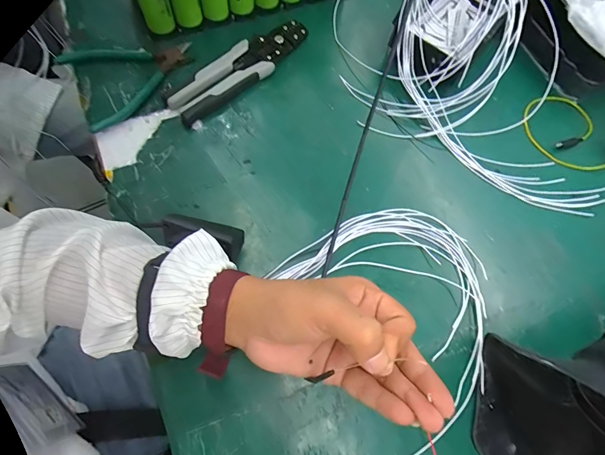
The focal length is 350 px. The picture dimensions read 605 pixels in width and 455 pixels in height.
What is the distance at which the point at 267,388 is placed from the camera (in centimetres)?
31.4

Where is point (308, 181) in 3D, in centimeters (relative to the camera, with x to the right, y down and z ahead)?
(0.7, -5.0, 38.5)

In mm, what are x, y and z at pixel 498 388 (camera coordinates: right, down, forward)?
(180, 148, 326)

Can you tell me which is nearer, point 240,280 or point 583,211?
point 240,280

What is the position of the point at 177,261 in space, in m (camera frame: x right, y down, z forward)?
(-0.092, 0.025, 0.260)

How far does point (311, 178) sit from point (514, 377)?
0.887 ft

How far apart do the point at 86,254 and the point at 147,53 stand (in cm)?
25.4

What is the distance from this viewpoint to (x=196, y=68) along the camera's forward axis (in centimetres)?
41.2

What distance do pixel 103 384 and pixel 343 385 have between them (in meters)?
0.364

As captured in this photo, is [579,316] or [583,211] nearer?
[579,316]

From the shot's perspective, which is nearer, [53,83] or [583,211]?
[583,211]

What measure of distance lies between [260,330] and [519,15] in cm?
44.0

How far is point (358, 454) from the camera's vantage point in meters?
0.304

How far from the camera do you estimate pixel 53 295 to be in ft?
0.902

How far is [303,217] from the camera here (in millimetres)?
371

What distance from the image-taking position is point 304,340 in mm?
235

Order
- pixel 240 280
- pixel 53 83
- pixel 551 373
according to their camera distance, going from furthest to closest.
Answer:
pixel 53 83, pixel 551 373, pixel 240 280

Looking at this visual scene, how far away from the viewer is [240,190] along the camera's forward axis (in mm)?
379

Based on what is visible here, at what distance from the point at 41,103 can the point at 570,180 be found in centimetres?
71.2

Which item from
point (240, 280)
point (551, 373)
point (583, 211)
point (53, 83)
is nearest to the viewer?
point (240, 280)

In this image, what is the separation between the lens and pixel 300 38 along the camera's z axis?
45.4 centimetres

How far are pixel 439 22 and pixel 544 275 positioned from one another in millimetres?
332

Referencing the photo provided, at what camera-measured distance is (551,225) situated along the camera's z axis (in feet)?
1.289
